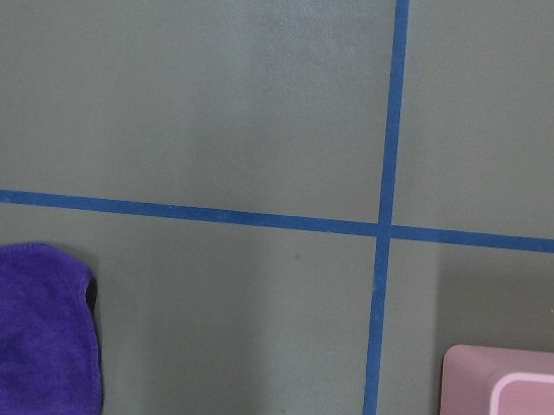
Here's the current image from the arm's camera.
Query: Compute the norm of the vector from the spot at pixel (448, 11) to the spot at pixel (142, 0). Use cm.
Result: Estimated: 23.8 cm.
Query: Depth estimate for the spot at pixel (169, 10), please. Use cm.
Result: It's roughly 36.3 cm from the lens.
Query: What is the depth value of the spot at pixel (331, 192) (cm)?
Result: 35.3 cm, roughly.
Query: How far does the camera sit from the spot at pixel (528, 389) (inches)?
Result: 13.3 in from the camera.
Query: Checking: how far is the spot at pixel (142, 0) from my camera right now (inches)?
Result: It's roughly 14.3 in from the lens.
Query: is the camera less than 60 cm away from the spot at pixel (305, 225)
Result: yes
